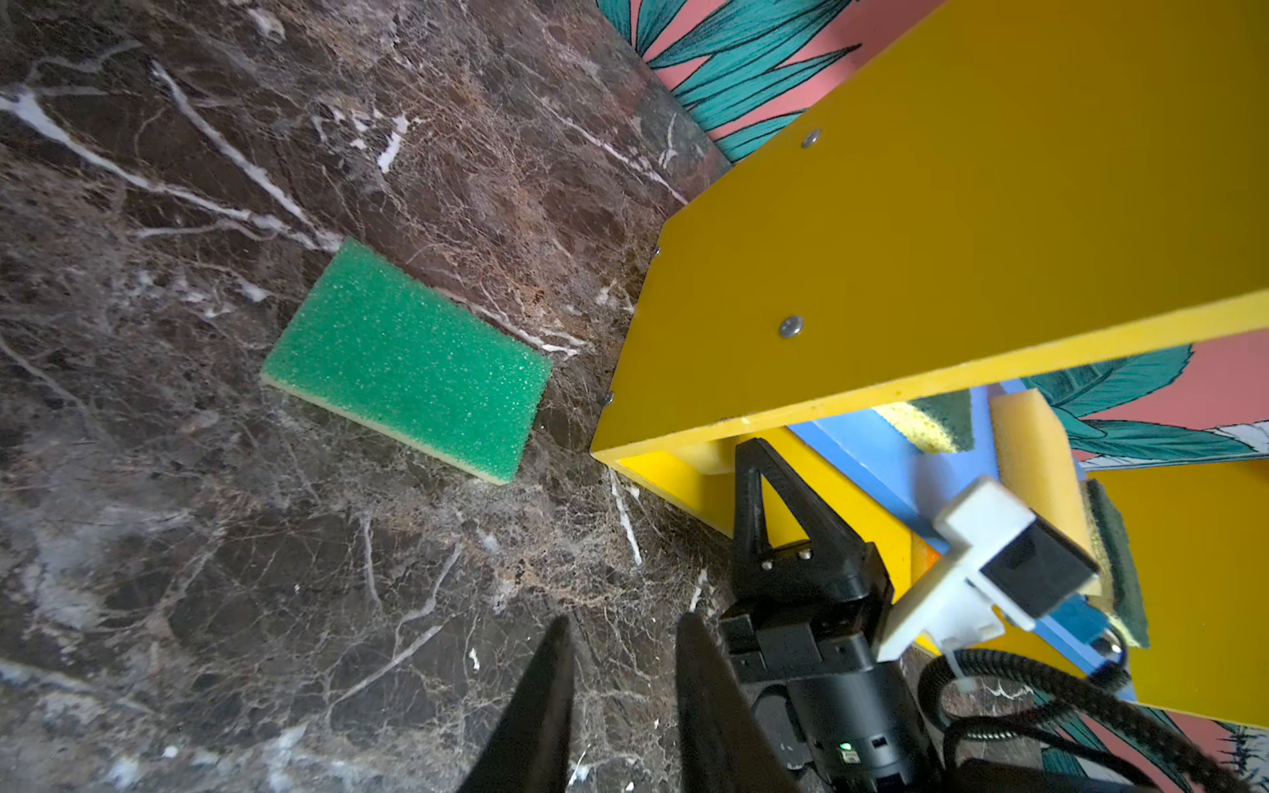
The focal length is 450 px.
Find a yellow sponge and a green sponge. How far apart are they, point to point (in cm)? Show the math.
Yellow sponge: pixel (1033, 447), depth ≈ 29.1 cm
Green sponge: pixel (390, 356), depth ≈ 20.4 cm
Offset in the image plane ≈ 37.9 cm
Depth offset = 29.1 − 20.4 = 8.7 cm
Distance = √(offset in the image plane² + depth offset²) = √(37.9² + 8.7²) = 38.9 cm
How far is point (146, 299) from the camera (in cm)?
17.4
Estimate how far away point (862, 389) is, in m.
0.15
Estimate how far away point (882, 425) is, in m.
0.21
